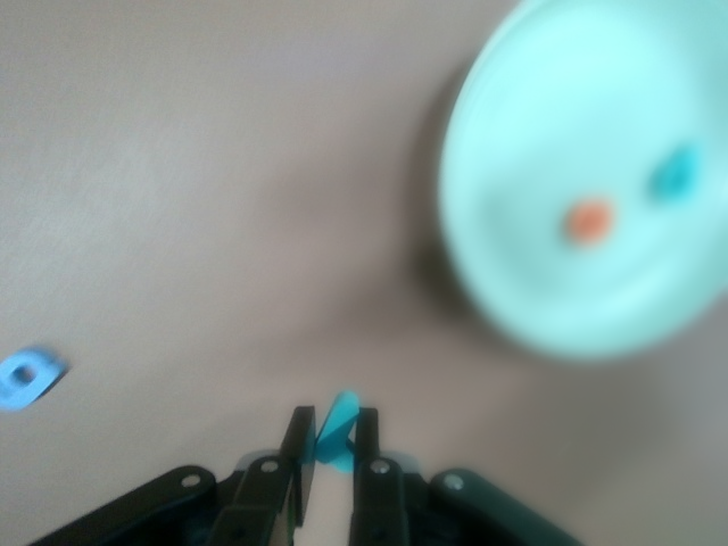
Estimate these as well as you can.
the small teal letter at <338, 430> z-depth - 14.7 centimeters.
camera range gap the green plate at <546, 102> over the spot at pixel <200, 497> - 13.1 centimeters.
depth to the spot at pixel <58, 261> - 22.1 centimeters.
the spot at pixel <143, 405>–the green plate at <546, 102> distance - 27.7 centimeters.
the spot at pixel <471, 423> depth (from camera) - 27.8 centimeters.
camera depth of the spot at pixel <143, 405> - 24.3 centimeters.
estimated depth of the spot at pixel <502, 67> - 22.4 centimeters.
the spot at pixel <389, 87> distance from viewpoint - 22.8 centimeters.
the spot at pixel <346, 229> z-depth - 24.0 centimeters.
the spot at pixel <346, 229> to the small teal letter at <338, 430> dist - 12.1 centimeters.
